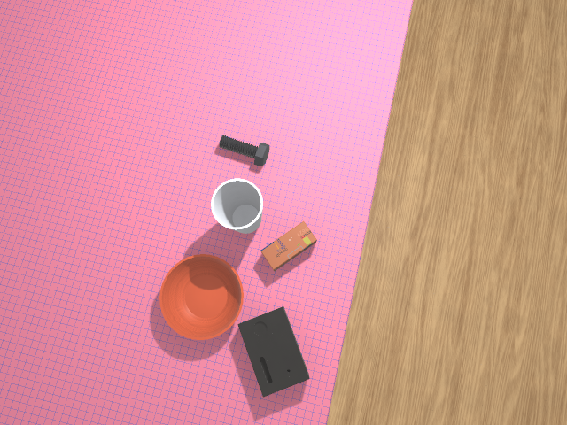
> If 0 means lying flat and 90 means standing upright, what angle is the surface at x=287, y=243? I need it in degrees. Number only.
0
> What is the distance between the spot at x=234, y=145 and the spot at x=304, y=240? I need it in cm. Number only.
18
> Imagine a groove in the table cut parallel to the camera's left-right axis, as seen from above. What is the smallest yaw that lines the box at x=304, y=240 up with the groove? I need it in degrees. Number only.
34
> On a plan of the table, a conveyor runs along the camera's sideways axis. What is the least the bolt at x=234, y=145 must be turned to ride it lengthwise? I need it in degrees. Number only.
19
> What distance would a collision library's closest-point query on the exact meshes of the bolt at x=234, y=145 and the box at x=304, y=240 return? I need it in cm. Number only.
10
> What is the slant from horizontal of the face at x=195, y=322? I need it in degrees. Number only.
42
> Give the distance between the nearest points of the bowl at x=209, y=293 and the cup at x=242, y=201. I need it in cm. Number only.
4
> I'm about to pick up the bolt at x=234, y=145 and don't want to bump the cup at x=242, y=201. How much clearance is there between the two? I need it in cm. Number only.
5
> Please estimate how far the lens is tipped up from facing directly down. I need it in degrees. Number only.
11
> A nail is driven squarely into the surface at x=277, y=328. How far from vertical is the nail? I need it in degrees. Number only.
0
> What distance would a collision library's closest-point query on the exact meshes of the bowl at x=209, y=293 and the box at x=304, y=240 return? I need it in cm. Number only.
4
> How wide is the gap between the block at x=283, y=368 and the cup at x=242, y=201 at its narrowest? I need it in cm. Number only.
11
